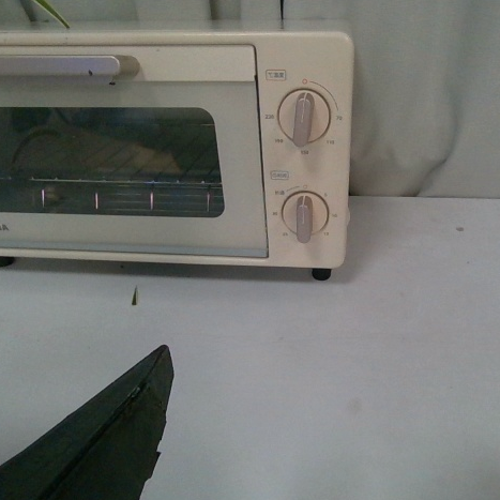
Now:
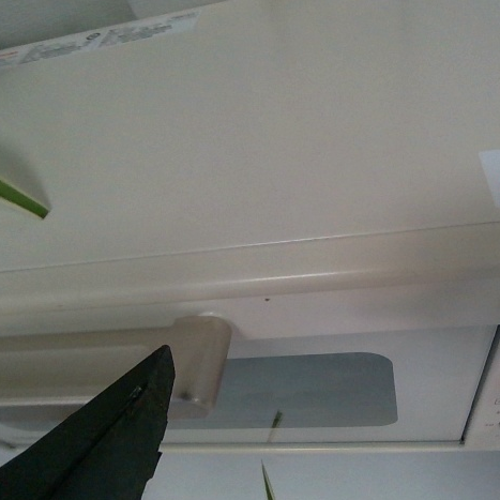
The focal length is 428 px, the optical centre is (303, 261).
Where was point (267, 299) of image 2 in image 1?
[158, 49]
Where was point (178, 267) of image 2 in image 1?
[123, 31]
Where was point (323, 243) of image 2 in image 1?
[185, 31]
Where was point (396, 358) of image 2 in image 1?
[215, 116]
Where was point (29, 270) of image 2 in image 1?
[54, 31]
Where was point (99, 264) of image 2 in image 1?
[88, 30]
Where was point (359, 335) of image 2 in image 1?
[196, 88]
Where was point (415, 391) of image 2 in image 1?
[230, 163]
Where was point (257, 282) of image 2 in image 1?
[154, 35]
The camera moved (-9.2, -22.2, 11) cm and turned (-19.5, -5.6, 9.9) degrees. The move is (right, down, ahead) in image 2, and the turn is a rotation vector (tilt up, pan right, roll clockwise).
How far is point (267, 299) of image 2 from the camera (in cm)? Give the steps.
Same point in image 1: (158, 49)
Lens distortion: small
Without the rotation = (158, 49) rotated by (19.5, 5.6, -9.9) degrees = (116, -129)
Shift in y = -129 − 299 = -428 px
Pixels from centre = -129 − 261 = -390 px
Depth = (focal length × move down − pixels from centre × move ahead) / shift = (428 × (-22.2) − (-390) × 11) / (-428) = (-9501.6 − (-4290)) / (-428) = -5211.6 / (-428) = 12.2 cm
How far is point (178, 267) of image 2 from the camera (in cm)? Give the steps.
Same point in image 1: (123, 31)
Lens distortion: small
Without the rotation = (123, 31) rotated by (19.5, 5.6, -9.9) degrees = (70, -145)
Shift in y = -145 − 267 = -412 px
Pixels from centre = -145 − 261 = -406 px
Depth = (focal length × move down − pixels from centre × move ahead) / shift = (428 × (-22.2) − (-406) × 11) / (-412) = (-9501.6 − (-4466)) / (-412) = -5035.6 / (-412) = 12.2 cm
